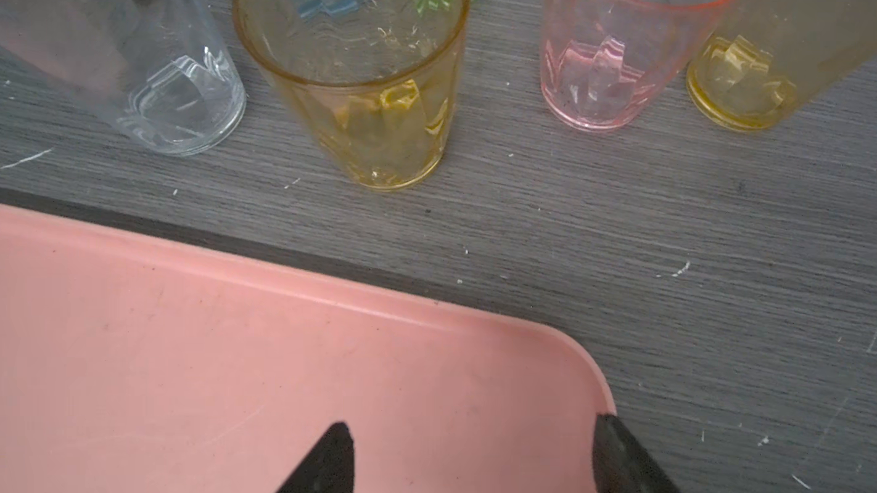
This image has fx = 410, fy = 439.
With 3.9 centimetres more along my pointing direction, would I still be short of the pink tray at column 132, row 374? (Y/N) Y.
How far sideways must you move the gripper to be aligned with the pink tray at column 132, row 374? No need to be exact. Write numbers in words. Left by fourteen centimetres.
